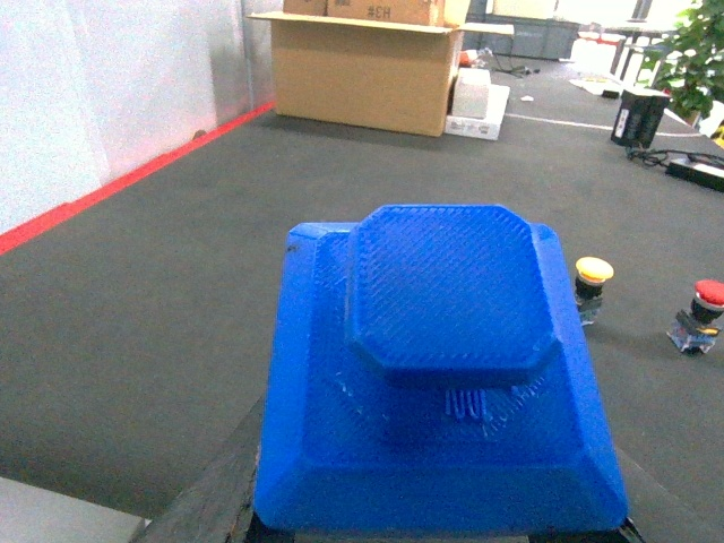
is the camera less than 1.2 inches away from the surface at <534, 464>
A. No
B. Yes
A. No
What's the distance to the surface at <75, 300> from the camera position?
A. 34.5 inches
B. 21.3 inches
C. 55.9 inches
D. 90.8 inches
B. 21.3 inches
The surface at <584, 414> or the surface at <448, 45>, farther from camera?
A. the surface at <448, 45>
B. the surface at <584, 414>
A. the surface at <448, 45>
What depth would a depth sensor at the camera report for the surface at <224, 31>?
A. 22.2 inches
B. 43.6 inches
B. 43.6 inches
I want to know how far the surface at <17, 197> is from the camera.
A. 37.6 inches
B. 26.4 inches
B. 26.4 inches
